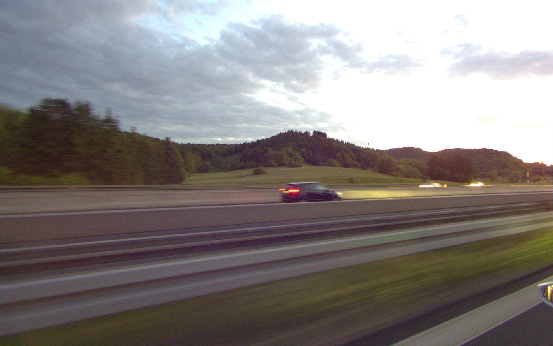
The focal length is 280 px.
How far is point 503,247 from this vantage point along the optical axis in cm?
609

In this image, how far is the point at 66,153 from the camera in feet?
202

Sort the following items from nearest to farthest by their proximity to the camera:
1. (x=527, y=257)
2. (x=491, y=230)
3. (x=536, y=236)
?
(x=491, y=230)
(x=527, y=257)
(x=536, y=236)

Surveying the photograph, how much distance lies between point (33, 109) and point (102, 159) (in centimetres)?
1983

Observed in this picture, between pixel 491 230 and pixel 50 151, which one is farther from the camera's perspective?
pixel 50 151

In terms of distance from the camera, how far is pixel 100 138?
63.7 meters

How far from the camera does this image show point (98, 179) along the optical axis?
61576 mm

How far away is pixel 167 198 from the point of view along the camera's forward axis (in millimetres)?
17267

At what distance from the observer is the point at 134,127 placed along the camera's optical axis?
76912 millimetres

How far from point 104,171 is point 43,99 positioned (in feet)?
67.0

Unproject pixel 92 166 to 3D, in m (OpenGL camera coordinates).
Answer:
(-40.87, 1.90, -62.16)

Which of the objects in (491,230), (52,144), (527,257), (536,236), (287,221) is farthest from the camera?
(52,144)

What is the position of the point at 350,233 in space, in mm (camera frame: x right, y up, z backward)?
(1846, -1433, -7289)

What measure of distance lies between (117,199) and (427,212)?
52.8 feet

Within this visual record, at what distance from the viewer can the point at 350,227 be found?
23.8 feet

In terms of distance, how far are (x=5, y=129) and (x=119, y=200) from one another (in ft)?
249

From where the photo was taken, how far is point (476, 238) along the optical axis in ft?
15.8

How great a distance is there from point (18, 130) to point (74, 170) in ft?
51.3

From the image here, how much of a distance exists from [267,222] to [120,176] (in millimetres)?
71654

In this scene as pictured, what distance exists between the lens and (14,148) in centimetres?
6768

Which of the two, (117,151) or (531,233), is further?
(117,151)

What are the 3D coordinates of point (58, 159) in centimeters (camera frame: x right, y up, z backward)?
(-4870, 340, -6270)

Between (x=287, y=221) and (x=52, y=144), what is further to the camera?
(x=52, y=144)
